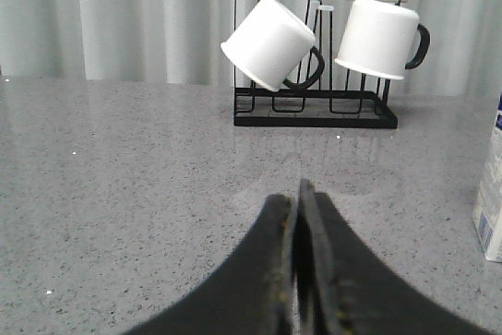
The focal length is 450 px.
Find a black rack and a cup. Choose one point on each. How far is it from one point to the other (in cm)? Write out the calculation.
Black rack: pixel (341, 106), depth ≈ 70.0 cm
Cup: pixel (380, 30), depth ≈ 55.3 cm
Offset across the image ≈ 9.4 cm
Depth offset = 70.0 - 55.3 = 14.7 cm
Distance = √(offset across the image² + depth offset²) = √(9.4² + 14.7²) = 17.4 cm
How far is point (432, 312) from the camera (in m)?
0.066
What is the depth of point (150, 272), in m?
0.334
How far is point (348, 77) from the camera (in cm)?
73.6
